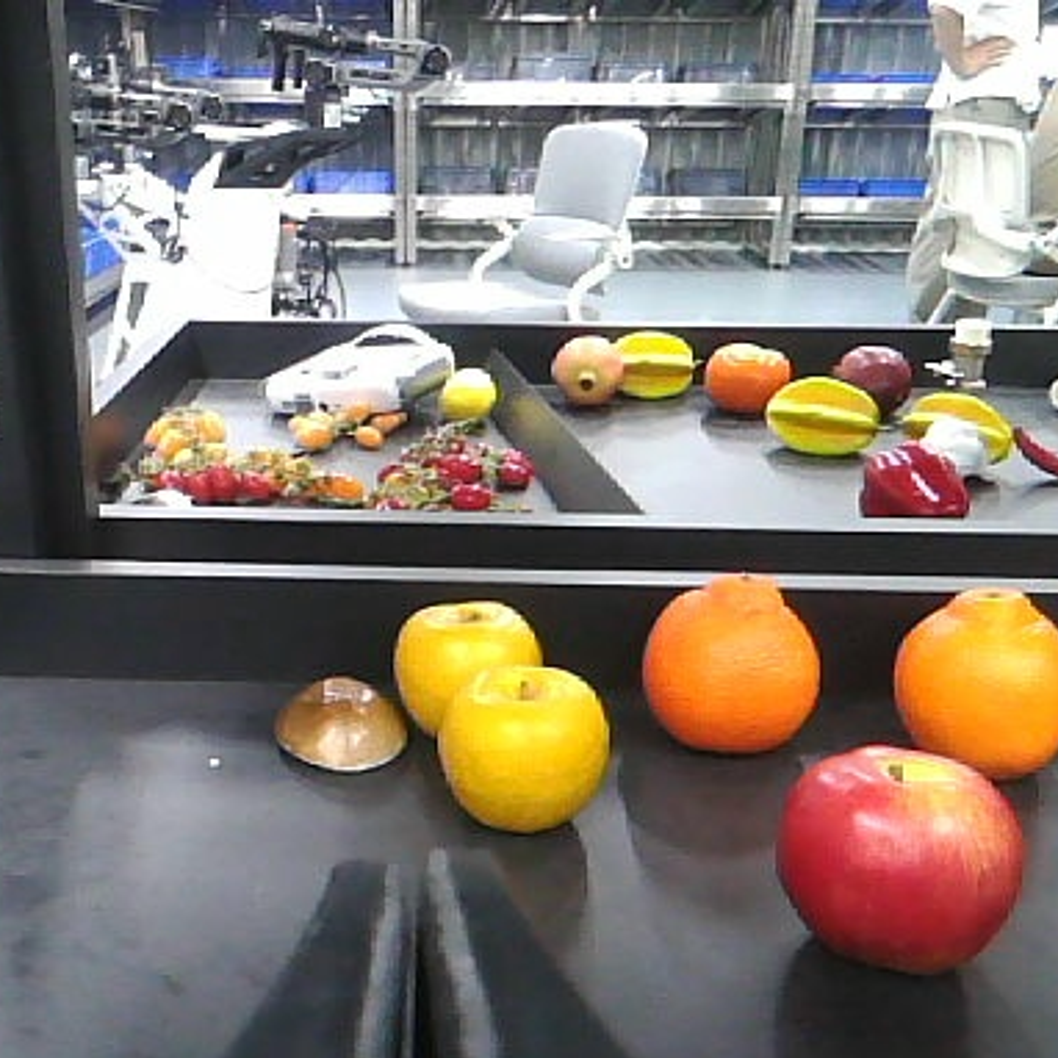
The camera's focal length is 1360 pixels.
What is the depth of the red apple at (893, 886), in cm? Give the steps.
Real size ≈ 8.9 cm
Edges: (876, 965), (922, 754)
Size in the image = √((922 − 876)² + (965 − 754)²) = 216 px
Distance from the camera = focal length × real size / size in the image = 1360 × 8.9 / 216 = 56.0 cm
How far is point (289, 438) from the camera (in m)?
1.353
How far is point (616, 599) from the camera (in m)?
0.810
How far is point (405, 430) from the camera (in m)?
1.391
